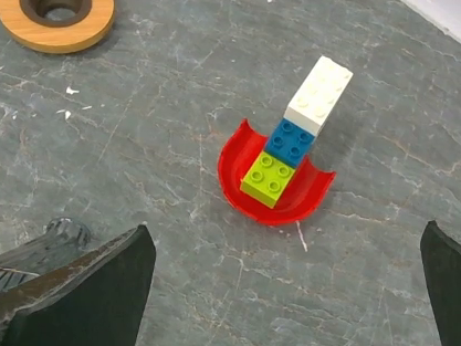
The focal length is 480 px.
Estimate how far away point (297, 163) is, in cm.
38.5
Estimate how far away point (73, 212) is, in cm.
38.6
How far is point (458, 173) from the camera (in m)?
0.490
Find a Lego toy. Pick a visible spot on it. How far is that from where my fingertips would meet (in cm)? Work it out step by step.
Where the fingertips would meet: pixel (286, 236), depth ≈ 15.0 cm
Lego toy: pixel (289, 143), depth ≈ 39.2 cm
Ahead = object depth − fingertip depth = 39.2 − 15.0 = 24.2 cm
Right of the fingertips ≈ -0.1 cm
Down from the fingertips ≈ -4.9 cm
Straight-line distance = √(ahead² + right² + down²) = √(24.2² + (-0.1)² + (-4.9)²) = 24.7 cm
